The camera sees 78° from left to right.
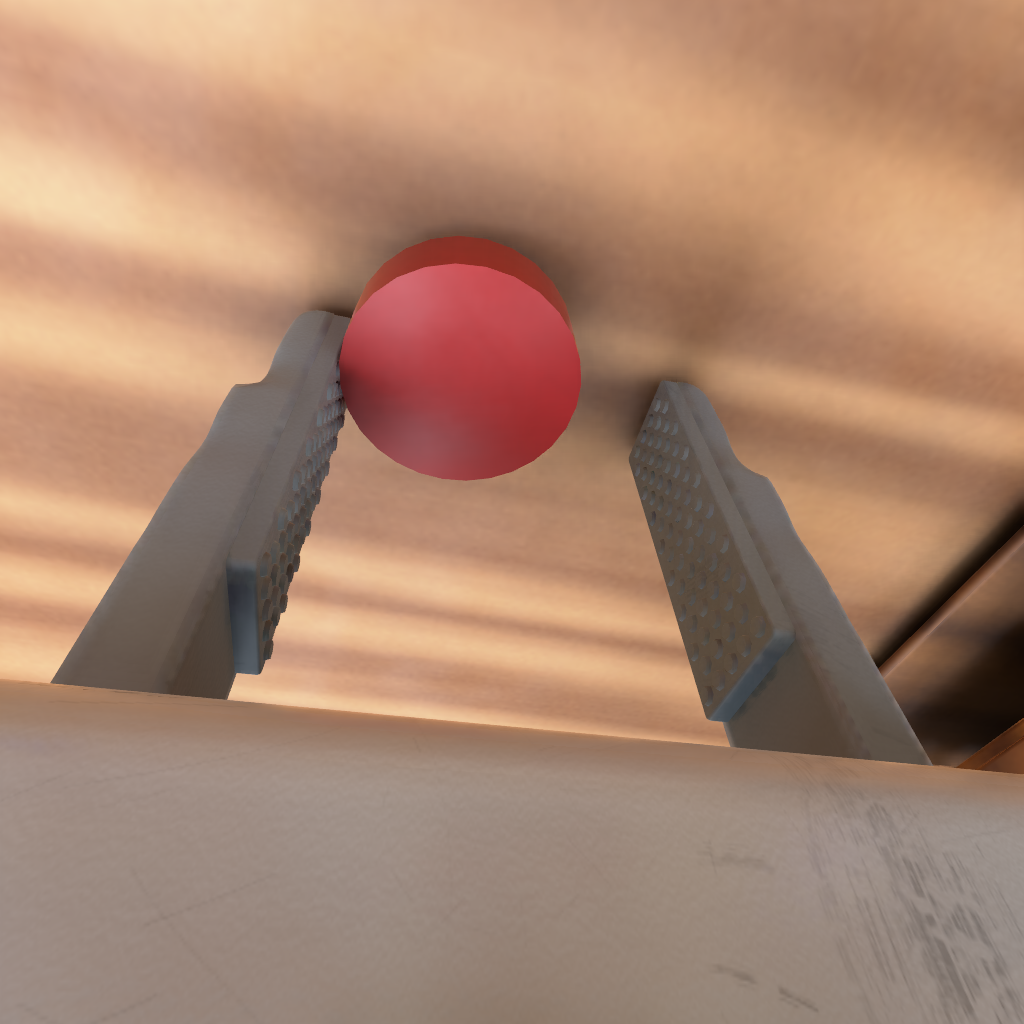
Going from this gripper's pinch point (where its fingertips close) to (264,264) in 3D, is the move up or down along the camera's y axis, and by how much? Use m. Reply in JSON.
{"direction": "up", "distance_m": 0.018}

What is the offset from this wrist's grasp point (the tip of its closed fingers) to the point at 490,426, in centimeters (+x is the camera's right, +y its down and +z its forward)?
(-0.2, 1.4, -2.6)

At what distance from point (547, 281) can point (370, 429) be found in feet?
0.141

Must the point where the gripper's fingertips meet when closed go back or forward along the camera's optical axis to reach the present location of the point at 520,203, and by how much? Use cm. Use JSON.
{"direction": "back", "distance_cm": 2.7}

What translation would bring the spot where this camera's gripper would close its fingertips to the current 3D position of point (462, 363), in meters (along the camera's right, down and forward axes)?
(-0.006, 0.005, -0.035)

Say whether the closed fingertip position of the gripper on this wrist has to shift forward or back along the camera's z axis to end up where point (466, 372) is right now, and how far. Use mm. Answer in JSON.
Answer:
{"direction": "back", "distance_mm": 34}

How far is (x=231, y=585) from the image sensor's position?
0.074 m

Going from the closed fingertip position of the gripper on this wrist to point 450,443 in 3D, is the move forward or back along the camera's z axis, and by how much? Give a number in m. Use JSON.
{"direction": "back", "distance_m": 0.023}

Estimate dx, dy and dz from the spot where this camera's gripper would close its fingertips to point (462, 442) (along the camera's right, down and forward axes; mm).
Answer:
(-7, 17, -24)

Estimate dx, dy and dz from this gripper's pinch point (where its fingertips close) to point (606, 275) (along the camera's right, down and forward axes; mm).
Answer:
(21, -17, -18)

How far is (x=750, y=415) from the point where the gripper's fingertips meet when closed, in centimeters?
5.9

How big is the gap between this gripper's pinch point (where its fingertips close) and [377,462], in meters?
0.037

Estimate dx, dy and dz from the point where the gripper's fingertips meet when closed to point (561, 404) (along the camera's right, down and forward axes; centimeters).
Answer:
(1.2, 1.0, -2.6)

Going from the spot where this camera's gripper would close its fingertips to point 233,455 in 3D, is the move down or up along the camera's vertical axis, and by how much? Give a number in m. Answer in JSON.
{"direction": "down", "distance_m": 0.023}

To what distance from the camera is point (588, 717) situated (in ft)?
0.755

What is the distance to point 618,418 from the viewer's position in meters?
0.147

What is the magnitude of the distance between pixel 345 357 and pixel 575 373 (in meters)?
0.041

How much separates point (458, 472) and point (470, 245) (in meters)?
0.042

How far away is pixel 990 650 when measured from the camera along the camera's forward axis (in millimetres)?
194

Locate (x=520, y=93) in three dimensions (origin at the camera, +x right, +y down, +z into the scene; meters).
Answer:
(0.001, -0.070, 0.105)
